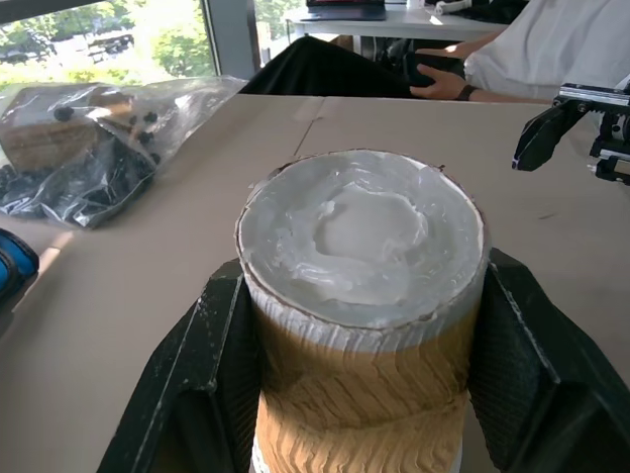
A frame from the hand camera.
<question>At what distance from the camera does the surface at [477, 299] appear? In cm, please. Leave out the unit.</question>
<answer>7</answer>
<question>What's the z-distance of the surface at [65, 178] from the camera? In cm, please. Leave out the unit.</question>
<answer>44</answer>
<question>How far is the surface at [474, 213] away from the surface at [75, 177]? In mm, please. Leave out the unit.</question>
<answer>466</answer>
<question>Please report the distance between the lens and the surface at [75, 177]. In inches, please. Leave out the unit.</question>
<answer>17</answer>
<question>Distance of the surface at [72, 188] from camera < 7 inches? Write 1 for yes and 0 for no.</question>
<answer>0</answer>
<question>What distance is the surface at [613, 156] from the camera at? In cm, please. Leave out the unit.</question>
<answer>25</answer>
